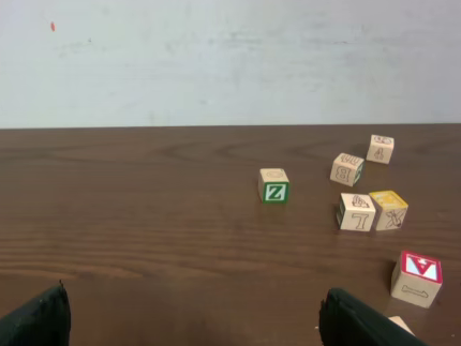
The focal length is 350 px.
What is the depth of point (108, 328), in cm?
27.3
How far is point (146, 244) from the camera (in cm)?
35.4
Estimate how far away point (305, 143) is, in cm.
54.9
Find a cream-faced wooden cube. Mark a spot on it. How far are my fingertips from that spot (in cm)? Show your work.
Where the fingertips would meet: at (193, 305), depth ≈ 9.5 cm
Cream-faced wooden cube: at (416, 274), depth ≈ 27.9 cm
Ahead = object depth − fingertip depth = 27.9 − 9.5 = 18.4 cm
Right of the fingertips ≈ 17.9 cm
Down from the fingertips ≈ 4.1 cm
Straight-line distance = √(ahead² + right² + down²) = √(18.4² + 17.9² + 4.1²) = 26.0 cm
